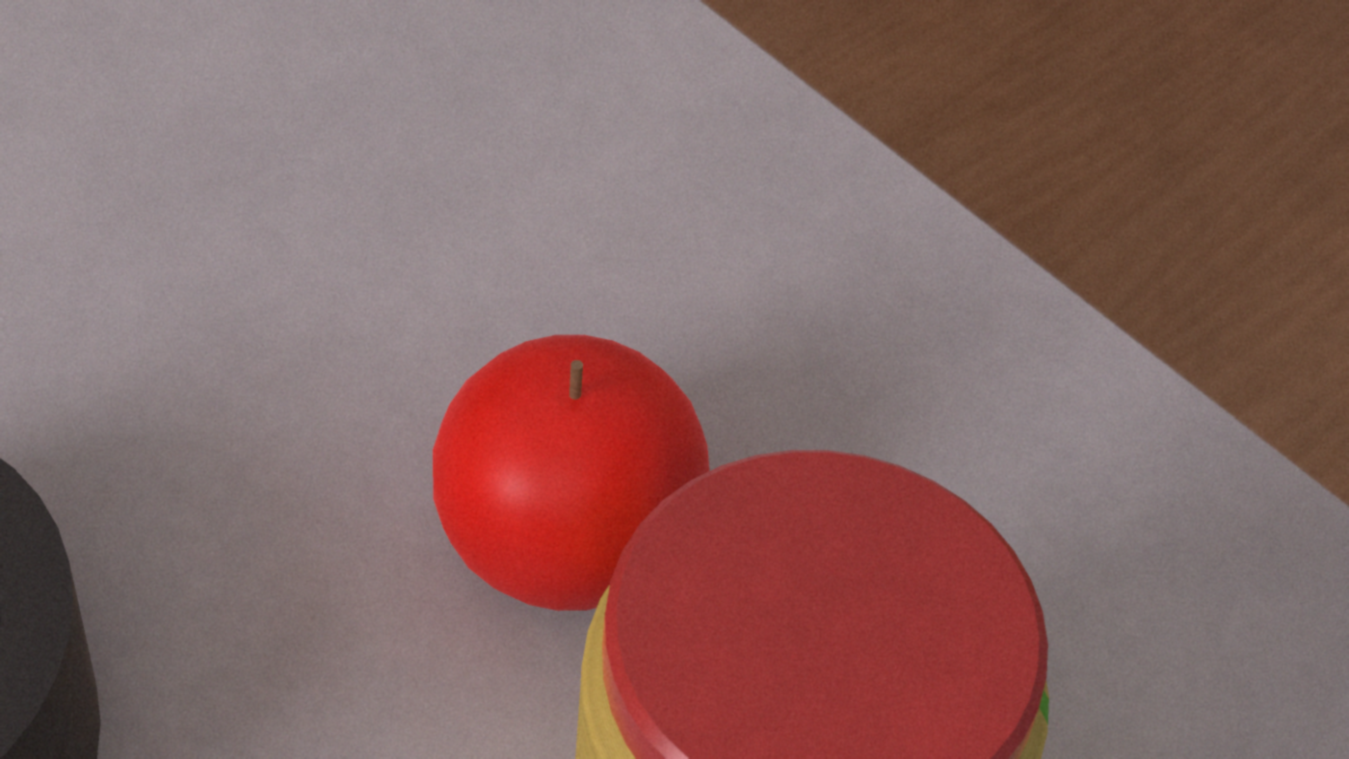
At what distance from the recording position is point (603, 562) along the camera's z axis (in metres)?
0.531

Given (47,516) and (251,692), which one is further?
(251,692)

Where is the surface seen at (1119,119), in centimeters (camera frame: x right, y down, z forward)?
(31.2, -18.2, 179.2)

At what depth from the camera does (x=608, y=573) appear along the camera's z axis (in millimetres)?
533

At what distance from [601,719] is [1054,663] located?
0.472 feet

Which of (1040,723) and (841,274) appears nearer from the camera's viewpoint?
(1040,723)

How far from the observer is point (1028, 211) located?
1.733 m

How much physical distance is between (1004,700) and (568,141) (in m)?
0.251

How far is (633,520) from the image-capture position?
0.528 meters

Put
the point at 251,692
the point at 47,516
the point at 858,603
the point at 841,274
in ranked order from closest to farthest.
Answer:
the point at 858,603 < the point at 47,516 < the point at 251,692 < the point at 841,274

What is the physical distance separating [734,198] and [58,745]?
228 millimetres

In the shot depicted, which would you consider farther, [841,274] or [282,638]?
[841,274]

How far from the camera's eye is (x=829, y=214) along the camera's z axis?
641mm

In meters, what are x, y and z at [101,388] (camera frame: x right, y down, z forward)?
(-0.133, 0.002, 0.593)

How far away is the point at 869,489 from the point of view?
1.545 feet

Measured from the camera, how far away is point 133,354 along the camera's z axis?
60.0cm

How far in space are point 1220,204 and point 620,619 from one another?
1.363m

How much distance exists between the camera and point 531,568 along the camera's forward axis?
1.743 ft

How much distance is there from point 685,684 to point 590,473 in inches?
3.55

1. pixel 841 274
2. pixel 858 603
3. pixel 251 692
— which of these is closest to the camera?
pixel 858 603

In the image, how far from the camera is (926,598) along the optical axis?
45.7 centimetres

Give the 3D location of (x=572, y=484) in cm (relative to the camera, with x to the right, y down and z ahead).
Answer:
(-2.1, 2.1, 52.4)

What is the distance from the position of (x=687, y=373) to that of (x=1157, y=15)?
132.6cm
